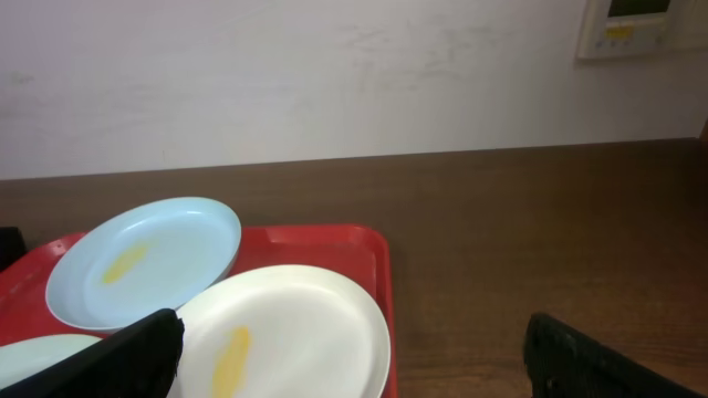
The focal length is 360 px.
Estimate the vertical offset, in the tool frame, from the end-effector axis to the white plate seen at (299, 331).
156 mm down
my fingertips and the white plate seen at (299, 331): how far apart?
approx 225 mm
